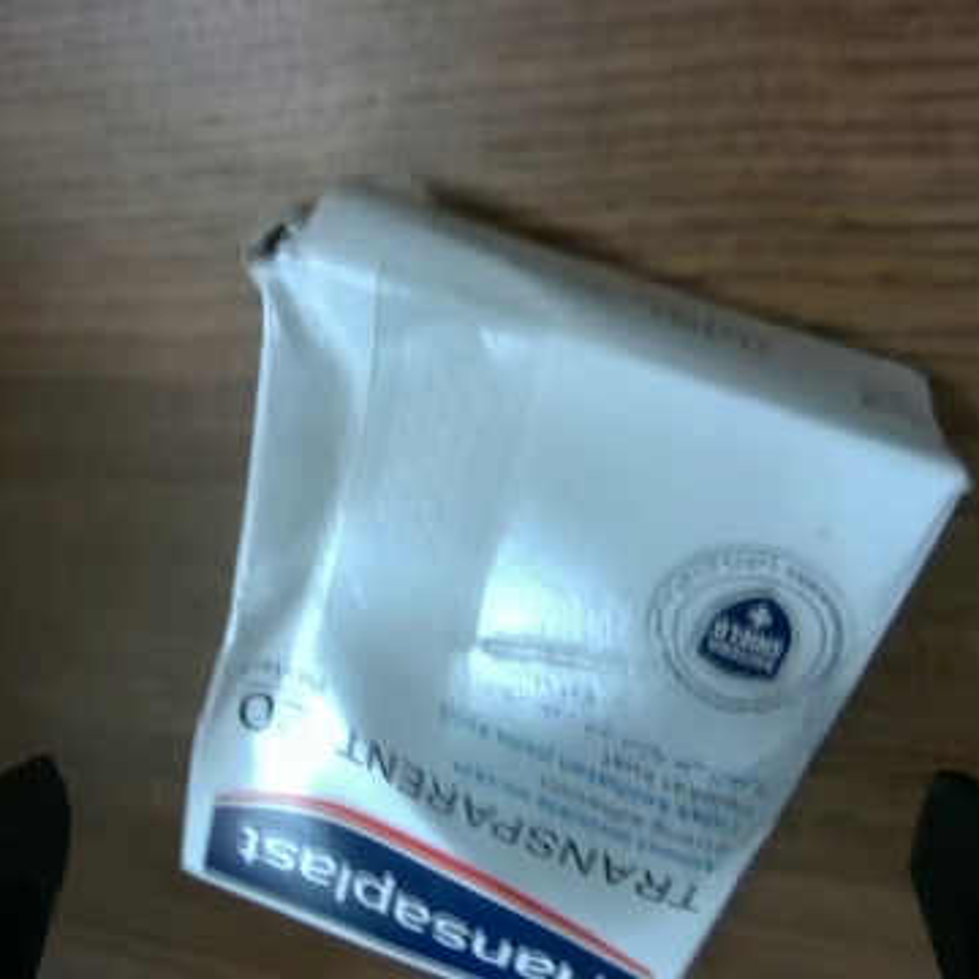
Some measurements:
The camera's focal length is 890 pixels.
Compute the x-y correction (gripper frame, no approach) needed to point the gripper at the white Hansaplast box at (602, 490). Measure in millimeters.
Move 13 mm to the right and 29 mm up.

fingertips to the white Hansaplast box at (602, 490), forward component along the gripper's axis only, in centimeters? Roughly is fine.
Looks like 2 cm.

